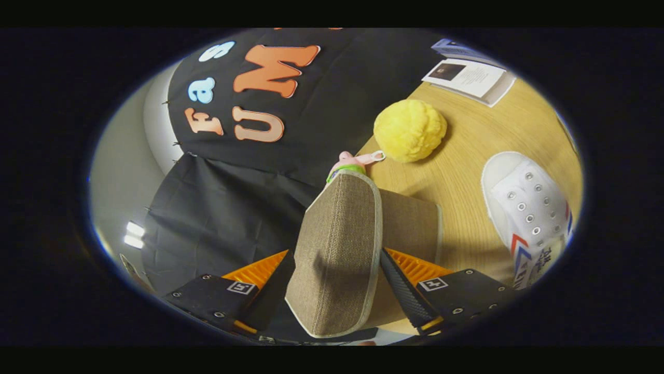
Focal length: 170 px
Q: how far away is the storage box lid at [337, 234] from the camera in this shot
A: 13.0 centimeters
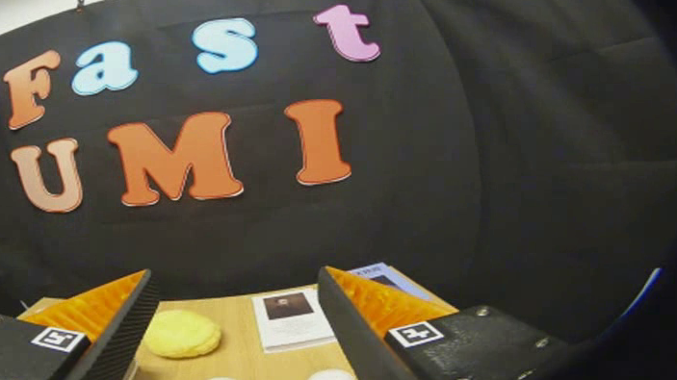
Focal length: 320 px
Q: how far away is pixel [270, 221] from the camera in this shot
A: 84.1 centimeters
